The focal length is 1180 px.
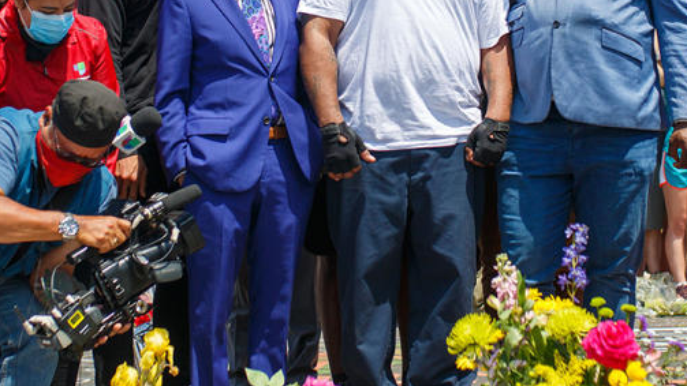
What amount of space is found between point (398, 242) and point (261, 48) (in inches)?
36.4

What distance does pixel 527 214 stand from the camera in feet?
14.8

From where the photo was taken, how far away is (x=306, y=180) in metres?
4.59

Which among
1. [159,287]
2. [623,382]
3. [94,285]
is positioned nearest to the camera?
[623,382]

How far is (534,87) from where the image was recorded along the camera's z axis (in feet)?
15.0

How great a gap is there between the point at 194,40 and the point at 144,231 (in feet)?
2.86

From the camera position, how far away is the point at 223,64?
4.56m

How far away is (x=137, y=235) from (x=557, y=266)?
1.59 meters

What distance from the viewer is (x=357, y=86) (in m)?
4.54

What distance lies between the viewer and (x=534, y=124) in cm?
459

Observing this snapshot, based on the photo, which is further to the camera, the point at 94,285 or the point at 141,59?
the point at 141,59

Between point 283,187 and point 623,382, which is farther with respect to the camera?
point 283,187

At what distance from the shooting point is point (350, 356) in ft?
14.5

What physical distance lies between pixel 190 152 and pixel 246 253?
0.47 m

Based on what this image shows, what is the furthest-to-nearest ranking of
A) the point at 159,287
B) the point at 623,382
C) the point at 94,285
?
the point at 159,287 > the point at 94,285 > the point at 623,382

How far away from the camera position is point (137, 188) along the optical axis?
4766 millimetres

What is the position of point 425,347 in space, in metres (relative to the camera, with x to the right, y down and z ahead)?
(0.31, 0.57, 4.42)

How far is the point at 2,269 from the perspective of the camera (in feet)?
14.1

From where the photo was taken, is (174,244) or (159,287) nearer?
(174,244)

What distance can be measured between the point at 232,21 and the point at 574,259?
5.63ft

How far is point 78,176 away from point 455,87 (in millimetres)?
1421

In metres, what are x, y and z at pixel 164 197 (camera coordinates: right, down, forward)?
(-0.61, 0.01, 4.10)

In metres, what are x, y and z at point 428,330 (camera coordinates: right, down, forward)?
(0.32, 0.51, 4.42)
